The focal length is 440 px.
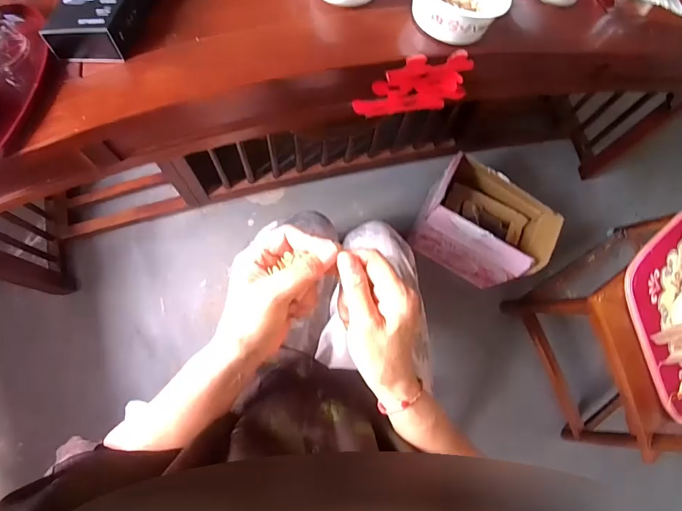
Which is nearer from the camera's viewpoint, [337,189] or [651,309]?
[651,309]

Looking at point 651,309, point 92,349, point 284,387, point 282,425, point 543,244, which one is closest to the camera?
point 282,425

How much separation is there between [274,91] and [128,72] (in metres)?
0.207

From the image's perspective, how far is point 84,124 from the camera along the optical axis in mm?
408

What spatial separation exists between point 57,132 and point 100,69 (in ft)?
0.301

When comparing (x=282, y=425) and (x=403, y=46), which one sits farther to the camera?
(x=403, y=46)

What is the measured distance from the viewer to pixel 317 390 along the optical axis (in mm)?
415

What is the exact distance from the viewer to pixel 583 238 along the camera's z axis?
48.20 inches

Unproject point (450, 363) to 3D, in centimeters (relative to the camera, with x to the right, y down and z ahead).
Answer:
(30.2, 29.1, 115.8)

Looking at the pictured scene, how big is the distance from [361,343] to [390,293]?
0.047 metres

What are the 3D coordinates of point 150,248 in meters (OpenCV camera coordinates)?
(-0.506, -0.022, 1.103)

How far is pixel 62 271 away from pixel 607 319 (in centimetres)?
132.6

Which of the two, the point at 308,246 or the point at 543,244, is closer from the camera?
the point at 308,246

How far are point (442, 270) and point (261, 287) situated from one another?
95.0cm

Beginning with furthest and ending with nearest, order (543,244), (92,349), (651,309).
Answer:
(92,349), (543,244), (651,309)

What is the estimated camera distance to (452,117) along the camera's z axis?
1055 mm

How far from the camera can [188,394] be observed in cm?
35.2

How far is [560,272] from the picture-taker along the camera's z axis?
116.2cm

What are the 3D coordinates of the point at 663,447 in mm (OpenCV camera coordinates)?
(665, 377, 654)

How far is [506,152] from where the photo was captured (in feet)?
4.205

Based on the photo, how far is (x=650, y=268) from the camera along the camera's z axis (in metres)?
0.739

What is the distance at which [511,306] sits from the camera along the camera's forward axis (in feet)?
3.638

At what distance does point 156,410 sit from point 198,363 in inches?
2.63
